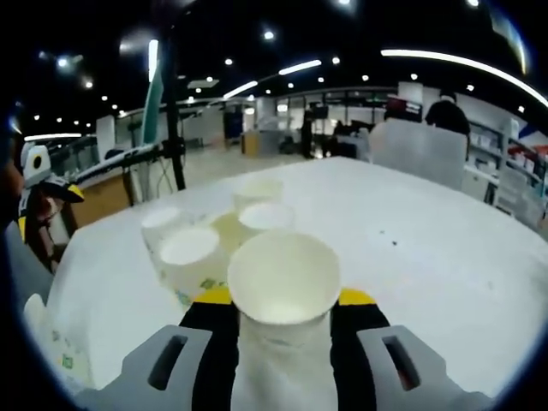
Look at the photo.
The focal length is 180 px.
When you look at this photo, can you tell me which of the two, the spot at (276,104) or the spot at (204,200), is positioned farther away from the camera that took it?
The spot at (276,104) sits farther back.

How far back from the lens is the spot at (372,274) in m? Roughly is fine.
About 0.2 metres.

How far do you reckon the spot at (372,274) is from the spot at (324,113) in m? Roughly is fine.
My estimate is 4.6 metres.

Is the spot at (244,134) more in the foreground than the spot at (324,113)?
no

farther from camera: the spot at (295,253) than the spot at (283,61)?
no

